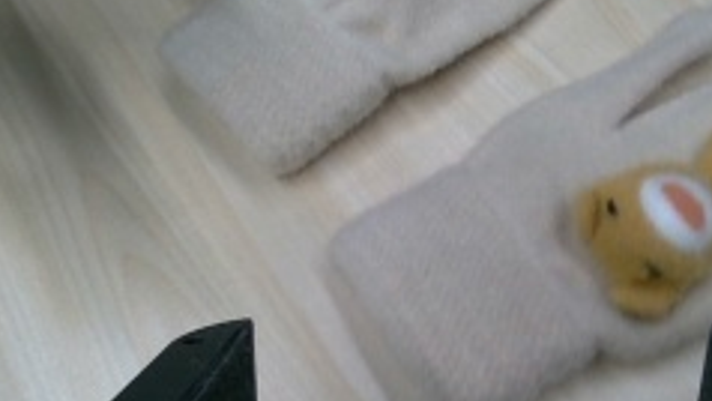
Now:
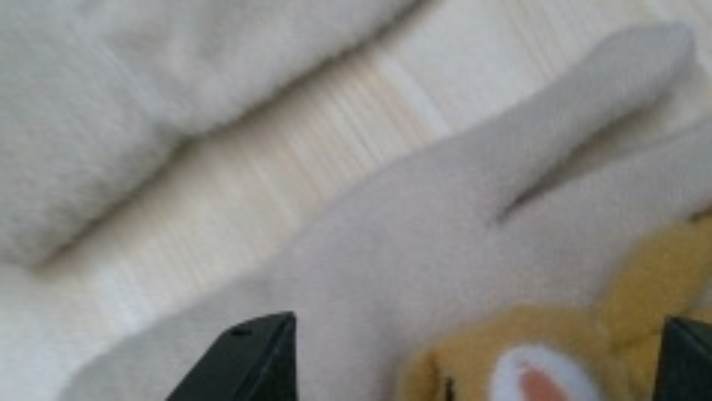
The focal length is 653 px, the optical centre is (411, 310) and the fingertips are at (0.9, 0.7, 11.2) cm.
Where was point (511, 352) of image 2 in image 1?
[651, 179]
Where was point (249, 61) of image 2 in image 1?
[437, 37]
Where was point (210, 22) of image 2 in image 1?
[412, 13]
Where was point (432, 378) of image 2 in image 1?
[595, 203]
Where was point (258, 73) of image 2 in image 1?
[444, 44]
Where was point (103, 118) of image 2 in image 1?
[347, 69]
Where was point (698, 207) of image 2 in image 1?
out of view
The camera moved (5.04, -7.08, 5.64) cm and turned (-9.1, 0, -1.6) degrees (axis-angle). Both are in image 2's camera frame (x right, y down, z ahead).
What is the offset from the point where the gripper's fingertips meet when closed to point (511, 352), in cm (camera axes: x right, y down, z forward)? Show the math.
Match in image 1: (651, 179)
Lens distortion: small
With the camera's turn undone = (651, 179) rotated by (9.1, 0, 1.6) degrees = (667, 74)
Shift in y = 74 − 352 = -278 px
Pixels from centre = 74 − 310 = -236 px
Depth = (focal length × move down − pixels from centre × move ahead) ÷ shift = (653 × (-7.08) − (-236) × 5.64) ÷ (-278) = (-4623.24 − (-1331.04)) ÷ (-278) = -3292.2 ÷ (-278) = 11.8 cm
Right of the camera = (x − centre x) × depth ÷ focal length = (511 − 411) × 11.8 ÷ 653 = 1.8 cm
Down from the camera = (y − centre y) × depth ÷ focal length = (352 − 310) × 11.8 ÷ 653 = 0.8 cm
Offset = (right, down, depth) − fingertips = (1.8, 0.8, 11.8) − (0.9, 0.7, 11.2) = (0.9, 0.1, 0.6) cm
Between the fingers? maybe
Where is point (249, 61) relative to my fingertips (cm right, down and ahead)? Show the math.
Match in image 1: (437, 37)
Lens distortion: small
With the camera's turn undone = (437, 37) rotated by (9.1, 0, 1.6) degrees = (449, -94)
Shift in x = 449 − 249 = 200 px
Pixels from centre = 449 − 411 = 38 px
Depth = (focal length × move right − pixels from centre × move ahead) ÷ shift = (653 × 5.04 − 38 × 5.64) ÷ 200 = (3291.12 − 214.32) ÷ 200 = 3076.8 ÷ 200 = 15.4 cm
Right of the camera = (x − centre x) × depth ÷ focal length = (249 − 411) × 15.4 ÷ 653 = -3.8 cm
Down from the camera = (y − centre y) × depth ÷ focal length = (61 − 310) × 15.4 ÷ 653 = -5.9 cm
Offset = (right, down, depth) − fingertips = (-3.8, -5.9, 15.4) − (0.9, 0.7, 11.2) = (-4.7, -6.6, 4.2) cm
Between the fingers? no
